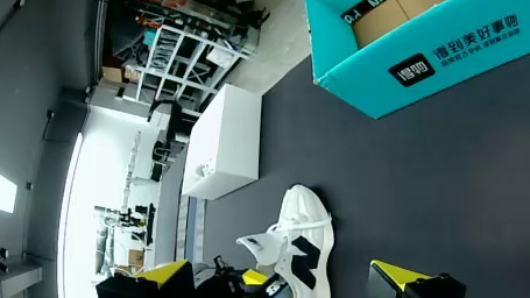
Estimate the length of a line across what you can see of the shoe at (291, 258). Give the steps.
Real span ≈ 14.8 cm
Edges: (257, 270), (332, 245)
Span in the image = sqrt((332 - 257)^2 + (270 - 245)^2) = 79 px
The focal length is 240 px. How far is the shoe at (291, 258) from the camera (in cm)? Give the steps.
Depth = focal length * real span / span in the image = 240 * 14.8 / 79 = 45.0 cm
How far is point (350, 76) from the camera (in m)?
0.315
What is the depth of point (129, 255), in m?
3.481
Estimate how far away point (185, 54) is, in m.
3.630
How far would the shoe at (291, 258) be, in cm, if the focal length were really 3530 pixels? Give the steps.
Depth = focal length * real span / span in the image = 3530 * 14.8 / 79 = 661.3 cm
